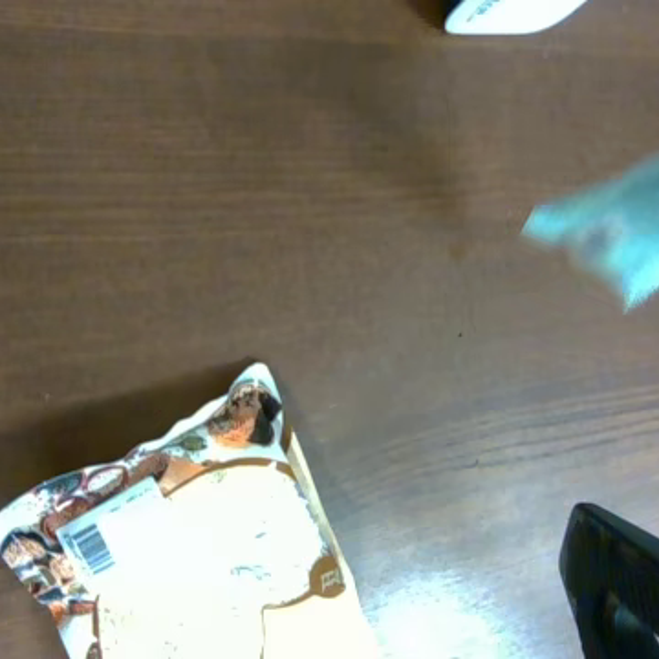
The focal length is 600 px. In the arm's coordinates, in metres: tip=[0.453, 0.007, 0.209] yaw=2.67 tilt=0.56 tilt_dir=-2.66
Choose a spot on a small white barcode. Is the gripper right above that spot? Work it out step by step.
Small white barcode: at (90, 540)
Spot straight below the gripper: (123, 391)
Offset right in the image ≈ -0.017 m
Offset up in the image ≈ -0.065 m
Image right, in the arm's axes = (cos(yaw), sin(yaw)) = (cos(2.67), sin(2.67)) = (-0.891, 0.454)
Image up, in the arm's axes = (-sin(yaw), cos(yaw)) = (-0.454, -0.891)
Move = offset right × image right + offset up × image up = -0.017 × (-0.891, 0.454) + (-0.065) × (-0.454, -0.891) = (0.045, 0.050) m
Target = tip + move = (0.453, 0.007) + (0.045, 0.050) = (0.498, 0.057) m
Distance to move = √(0.045² + 0.050²) = 0.067 m
Lined up (within 0.02 m)? 0.067 ≥ 0.02, so no
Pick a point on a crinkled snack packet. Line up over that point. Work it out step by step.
Crinkled snack packet: at (171, 548)
Spot straight below the gripper: (123, 391)
Offset right in the image ≈ 0.021 m
Offset up in the image ≈ -0.075 m
Image right, in the arm's axes = (cos(yaw), sin(yaw)) = (cos(2.67), sin(2.67)) = (-0.891, 0.454)
Image up, in the arm's axes = (-sin(yaw), cos(yaw)) = (-0.454, -0.891)
Move = offset right × image right + offset up × image up = 0.021 × (-0.891, 0.454) + (-0.075) × (-0.454, -0.891) = (0.015, 0.076) m
Target = tip + move = (0.453, 0.007) + (0.015, 0.076) = (0.468, 0.083) m
Distance to move = √(0.015² + 0.076²) = 0.077 m
Lined up already (within 0.02 m)? 0.077 ≥ 0.02, so no
